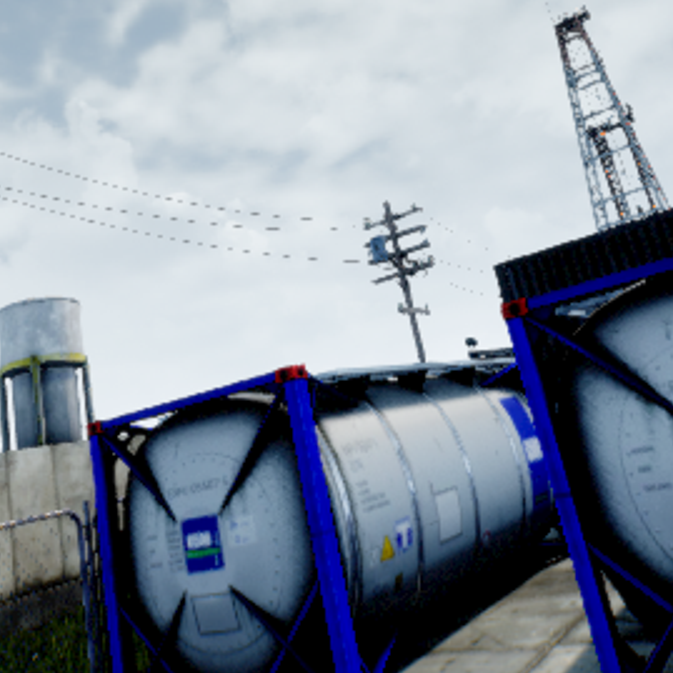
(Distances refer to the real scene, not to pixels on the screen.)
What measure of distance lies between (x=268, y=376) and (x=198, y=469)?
4.34 feet

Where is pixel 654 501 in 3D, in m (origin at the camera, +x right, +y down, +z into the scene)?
(2.32, 1.14, 6.20)

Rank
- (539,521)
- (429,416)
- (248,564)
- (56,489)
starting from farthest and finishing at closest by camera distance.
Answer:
(56,489) → (539,521) → (429,416) → (248,564)

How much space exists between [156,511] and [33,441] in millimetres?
34921

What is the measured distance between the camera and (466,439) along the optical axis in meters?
10.8

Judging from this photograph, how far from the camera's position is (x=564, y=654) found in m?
8.18

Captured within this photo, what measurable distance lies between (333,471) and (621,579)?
9.20 ft

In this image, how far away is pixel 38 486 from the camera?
19.1 m

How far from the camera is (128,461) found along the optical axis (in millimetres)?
9136

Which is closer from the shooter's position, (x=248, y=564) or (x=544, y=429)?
(x=544, y=429)

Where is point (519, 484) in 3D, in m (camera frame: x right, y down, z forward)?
(2.54, 1.94, 11.77)

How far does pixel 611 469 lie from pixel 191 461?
426 centimetres

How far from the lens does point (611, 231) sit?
20225mm

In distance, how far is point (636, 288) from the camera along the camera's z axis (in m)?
6.40

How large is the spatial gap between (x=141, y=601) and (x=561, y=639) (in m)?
4.31

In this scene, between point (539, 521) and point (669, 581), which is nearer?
point (669, 581)

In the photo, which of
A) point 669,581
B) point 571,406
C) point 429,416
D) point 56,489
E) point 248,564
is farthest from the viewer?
point 56,489

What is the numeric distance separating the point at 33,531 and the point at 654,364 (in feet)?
52.4

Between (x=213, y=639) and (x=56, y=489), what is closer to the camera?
(x=213, y=639)

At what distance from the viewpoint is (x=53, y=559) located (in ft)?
62.6

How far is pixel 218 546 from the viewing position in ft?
27.5

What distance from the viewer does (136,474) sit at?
9041 millimetres

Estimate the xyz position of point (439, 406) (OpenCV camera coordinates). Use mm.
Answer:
(1333, 829, 10790)
